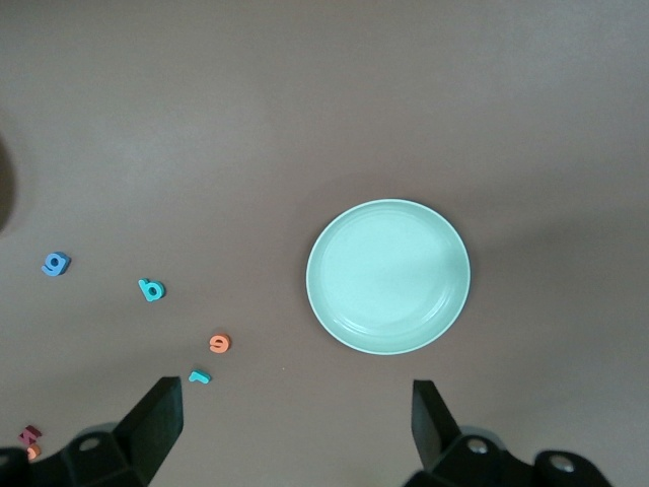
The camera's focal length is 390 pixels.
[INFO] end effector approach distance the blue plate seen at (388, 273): 334 millimetres
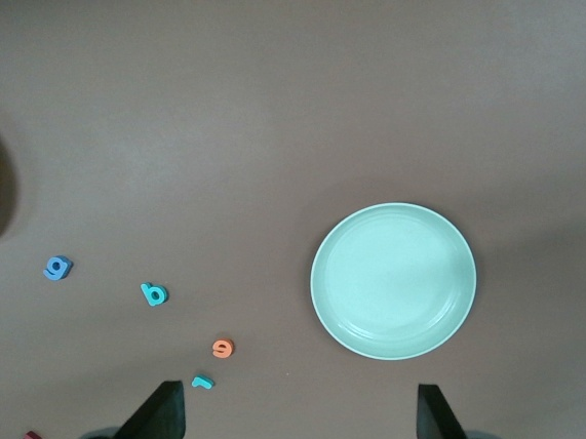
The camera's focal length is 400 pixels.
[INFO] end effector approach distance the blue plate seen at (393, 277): 334 millimetres
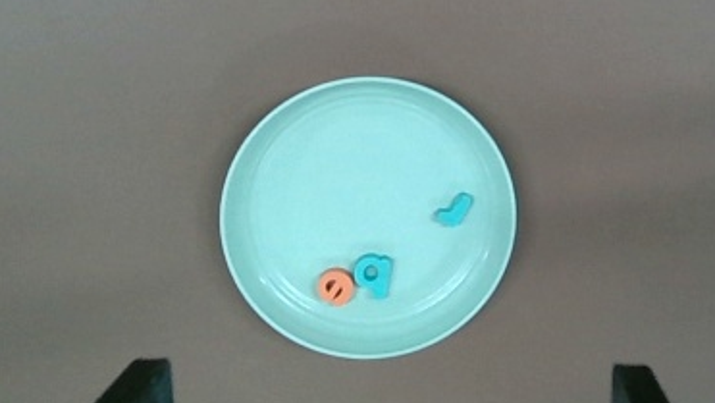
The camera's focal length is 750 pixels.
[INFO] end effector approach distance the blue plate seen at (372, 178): 357 millimetres
